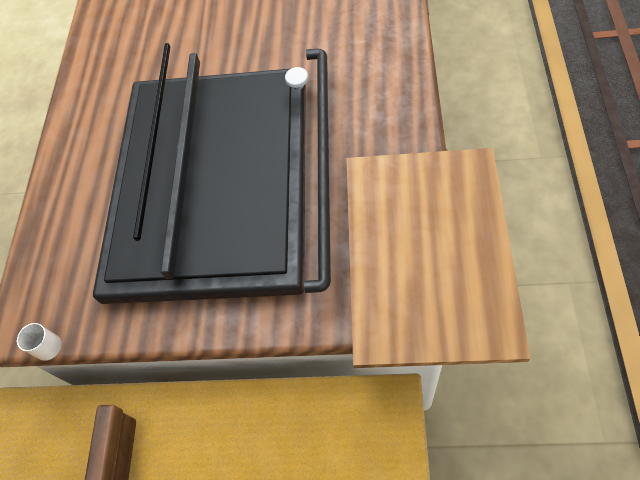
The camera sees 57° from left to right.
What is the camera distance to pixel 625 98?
7.962 feet

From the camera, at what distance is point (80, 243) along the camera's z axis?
1.383 metres

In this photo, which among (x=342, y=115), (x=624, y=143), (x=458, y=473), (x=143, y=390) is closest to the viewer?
(x=143, y=390)

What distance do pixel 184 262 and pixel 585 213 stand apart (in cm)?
160.8

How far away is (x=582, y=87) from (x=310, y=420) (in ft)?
6.439

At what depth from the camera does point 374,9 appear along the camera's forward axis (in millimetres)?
1641

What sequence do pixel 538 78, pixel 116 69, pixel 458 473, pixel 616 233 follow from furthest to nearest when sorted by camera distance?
pixel 538 78
pixel 616 233
pixel 458 473
pixel 116 69

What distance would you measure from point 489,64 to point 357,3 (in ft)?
3.823

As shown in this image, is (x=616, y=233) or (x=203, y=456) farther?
(x=616, y=233)

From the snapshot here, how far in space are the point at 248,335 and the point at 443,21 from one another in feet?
6.921

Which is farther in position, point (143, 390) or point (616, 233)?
point (616, 233)

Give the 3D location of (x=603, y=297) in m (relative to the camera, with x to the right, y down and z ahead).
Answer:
(0.993, 0.201, 2.047)

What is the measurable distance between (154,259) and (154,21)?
0.830m

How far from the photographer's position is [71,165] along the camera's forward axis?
1.497 metres

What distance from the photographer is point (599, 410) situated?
6.206 ft

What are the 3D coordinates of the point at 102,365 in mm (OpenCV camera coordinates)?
(-519, 299, 1394)

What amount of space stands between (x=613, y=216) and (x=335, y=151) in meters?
1.307

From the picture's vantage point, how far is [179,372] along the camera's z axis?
1452 millimetres

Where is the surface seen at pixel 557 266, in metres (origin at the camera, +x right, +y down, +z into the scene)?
(0.868, 0.097, 2.137)

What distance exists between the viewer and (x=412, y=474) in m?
1.180

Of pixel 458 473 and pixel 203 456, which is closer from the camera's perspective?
pixel 203 456

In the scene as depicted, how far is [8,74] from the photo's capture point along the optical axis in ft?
9.611

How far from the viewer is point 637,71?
2470 mm
